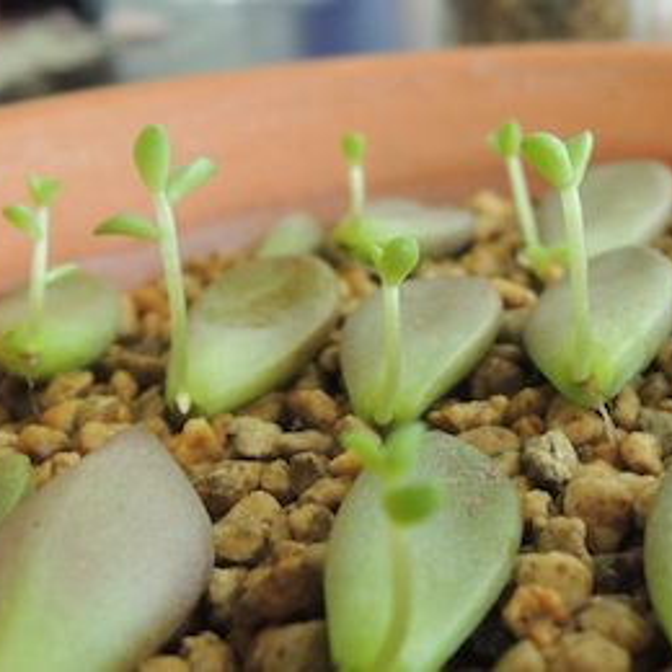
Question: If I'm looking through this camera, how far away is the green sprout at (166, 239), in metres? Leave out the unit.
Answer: 0.195

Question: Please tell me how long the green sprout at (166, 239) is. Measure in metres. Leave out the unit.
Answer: 0.023

